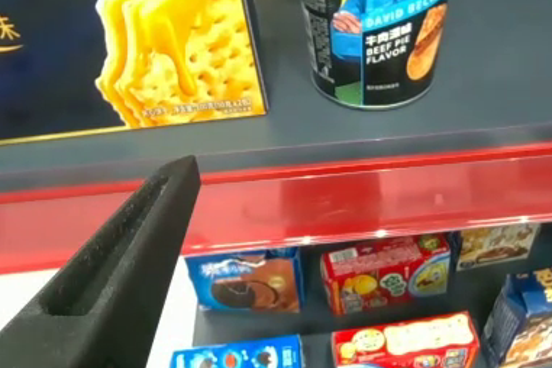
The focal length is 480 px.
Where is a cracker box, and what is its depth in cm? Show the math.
Location: (410, 352)
Opposite edges: (336, 365), (478, 343)
Size in the image = √((478 - 336)² + (365 - 343)²) = 144 px
Physical size ≈ 14.2 cm
Depth = focal length · physical size / size in the image = 480 · 14.2 / 144 = 47.3 cm
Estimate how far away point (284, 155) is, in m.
0.223
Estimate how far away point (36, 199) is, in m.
0.214
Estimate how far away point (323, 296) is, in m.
0.583
